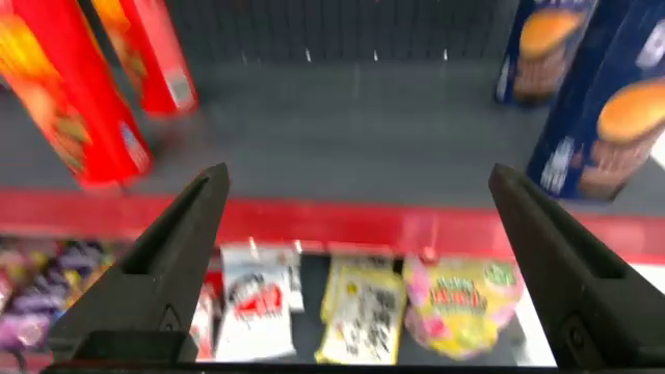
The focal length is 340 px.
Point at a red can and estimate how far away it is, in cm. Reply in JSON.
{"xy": [135, 19], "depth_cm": 33.3}
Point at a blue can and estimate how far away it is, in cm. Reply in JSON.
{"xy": [606, 121], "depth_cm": 21.5}
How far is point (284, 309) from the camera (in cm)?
63.2
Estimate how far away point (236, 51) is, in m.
0.49
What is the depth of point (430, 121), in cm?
36.0
